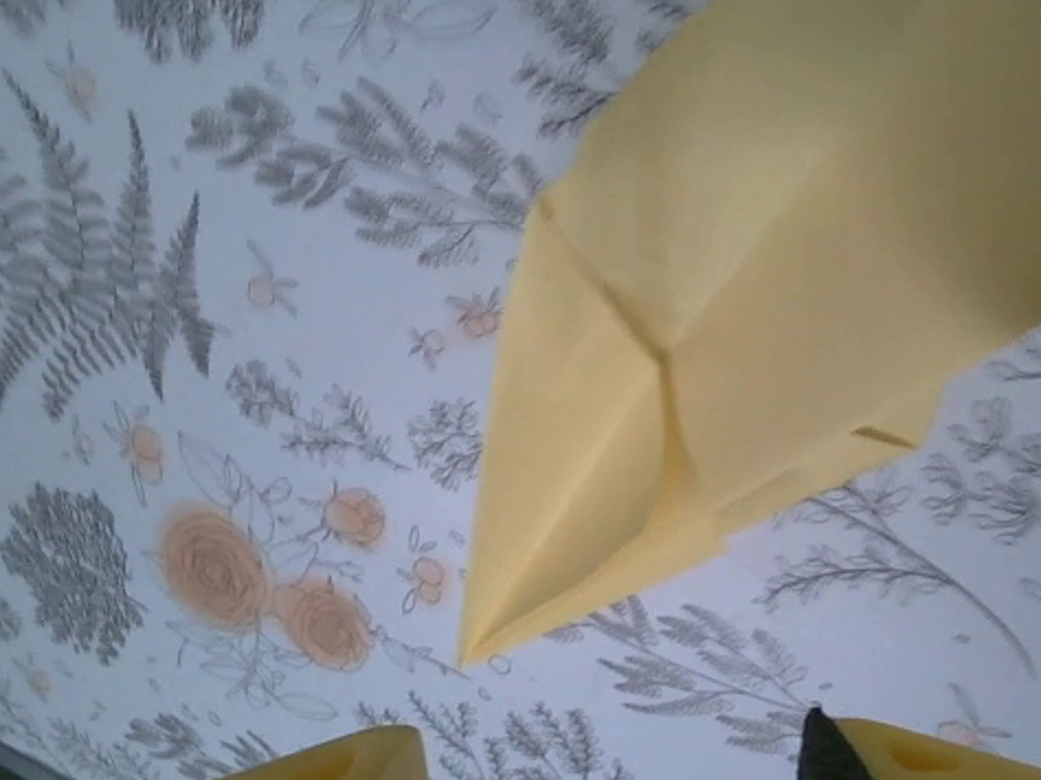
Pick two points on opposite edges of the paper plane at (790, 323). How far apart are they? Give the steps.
Physical span: about 9.9 cm
Opposite edges: (617, 96), (892, 458)
Span in pixels = sqrt((892 - 617)^2 + (458 - 96)^2) = 455 px
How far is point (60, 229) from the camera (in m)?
0.244
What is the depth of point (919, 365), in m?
0.154
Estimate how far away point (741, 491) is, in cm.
17.9
